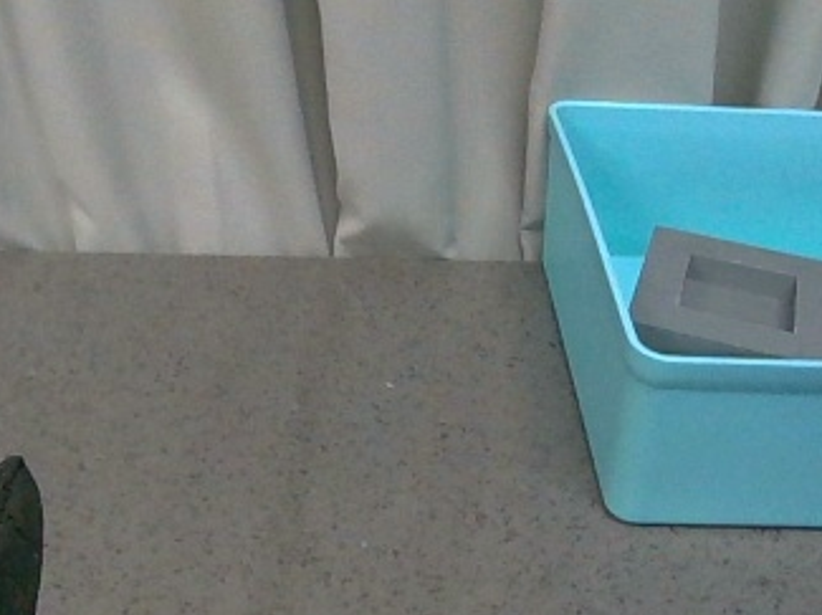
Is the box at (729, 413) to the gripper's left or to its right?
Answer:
right
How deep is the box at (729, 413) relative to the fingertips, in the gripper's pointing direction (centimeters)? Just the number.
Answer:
24.9
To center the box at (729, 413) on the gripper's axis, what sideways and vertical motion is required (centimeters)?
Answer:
14.1 to the right, 17.7 down
